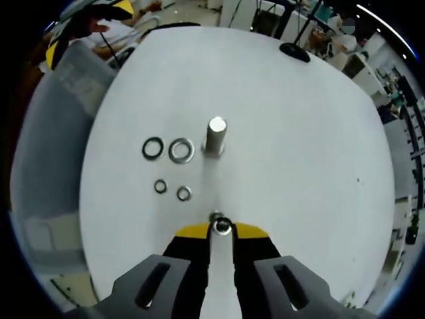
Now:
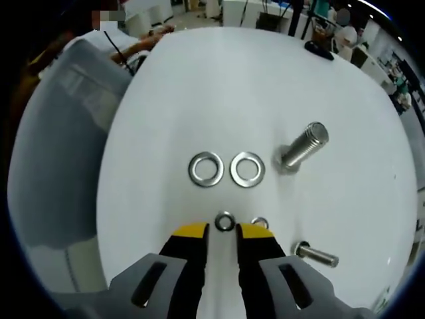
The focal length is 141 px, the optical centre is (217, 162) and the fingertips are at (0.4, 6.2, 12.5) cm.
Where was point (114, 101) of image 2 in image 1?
[101, 89]
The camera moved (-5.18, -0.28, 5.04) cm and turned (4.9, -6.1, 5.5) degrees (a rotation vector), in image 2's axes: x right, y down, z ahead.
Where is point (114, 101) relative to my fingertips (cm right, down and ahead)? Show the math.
In image 1: (101, 89)
Lens distortion: too large to triangulate
Depth by eye ≈ 18.9 cm
Right of the camera ≈ -18.8 cm
Down from the camera ≈ -11.2 cm
From the fingertips = (right, down, depth) - fingertips = (-18.8, -11.2, 18.9) - (0.4, 6.2, 12.5) = (-19.2, -17.4, 6.4) cm
Between the fingers? no
